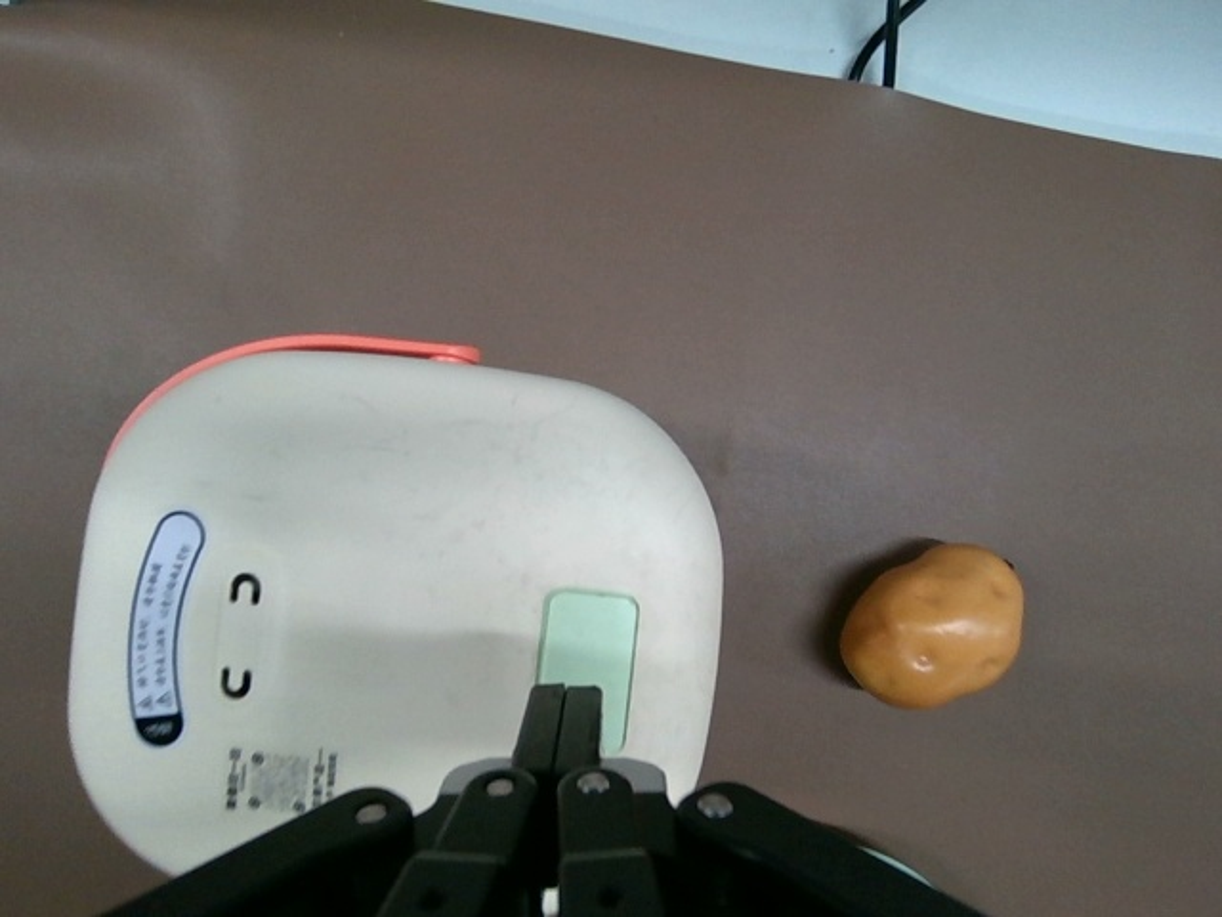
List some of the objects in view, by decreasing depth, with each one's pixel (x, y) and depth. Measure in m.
1. orange-brown potato: [936, 629], 0.331 m
2. white plastic device: [314, 570], 0.198 m

